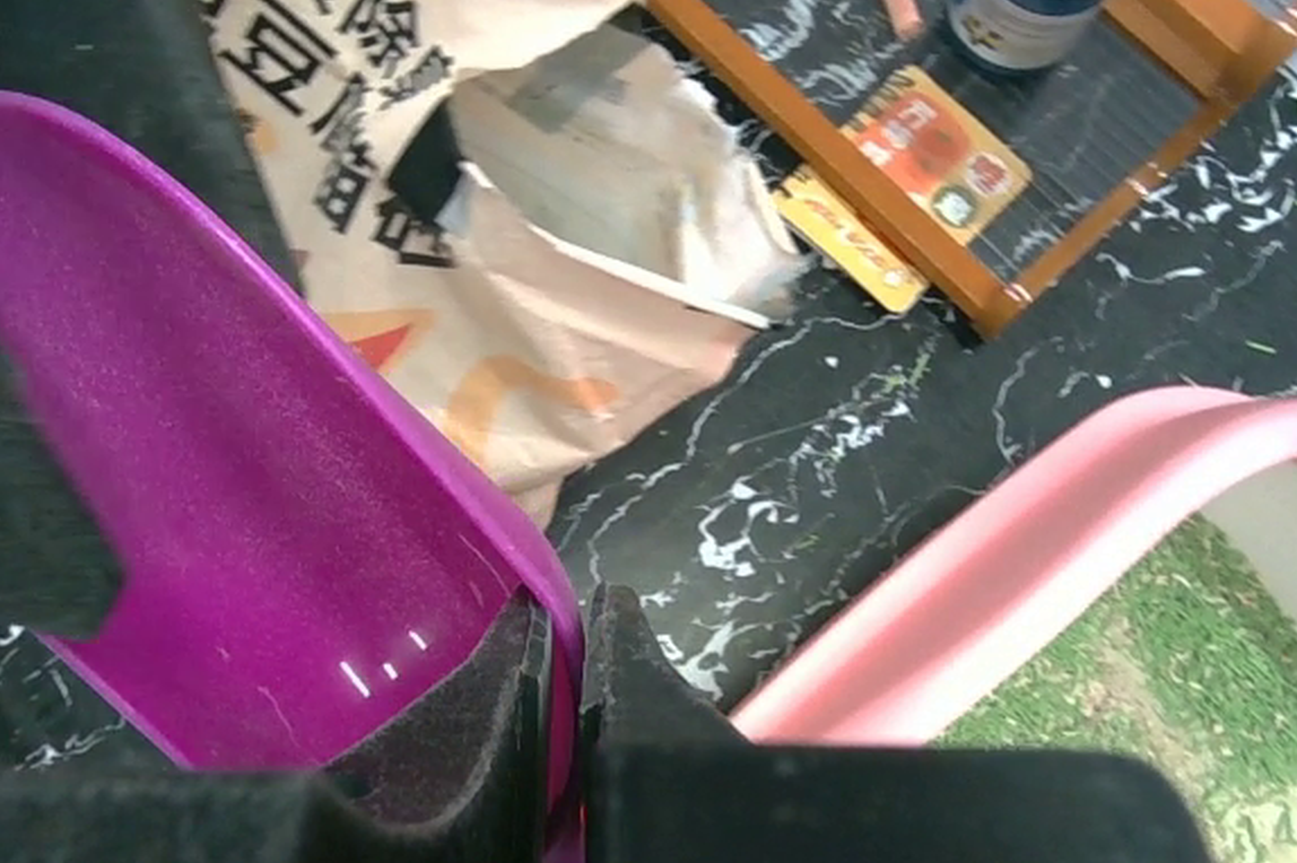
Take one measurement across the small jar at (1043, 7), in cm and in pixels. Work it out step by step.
Actual span ≈ 6.5 cm
Edges: (947, 7), (1099, 7)
Span in the image = 1099 − 947 = 152 px
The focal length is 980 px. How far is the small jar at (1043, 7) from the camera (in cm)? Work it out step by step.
Depth = focal length × actual span ÷ span in the image = 980 × 6.5 ÷ 152 = 41.9 cm
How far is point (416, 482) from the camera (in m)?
0.13
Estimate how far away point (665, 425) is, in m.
0.43
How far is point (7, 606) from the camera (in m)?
0.11
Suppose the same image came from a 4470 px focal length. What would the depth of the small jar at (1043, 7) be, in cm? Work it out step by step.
Depth = focal length × actual span ÷ span in the image = 4470 × 6.5 ÷ 152 = 191.2 cm
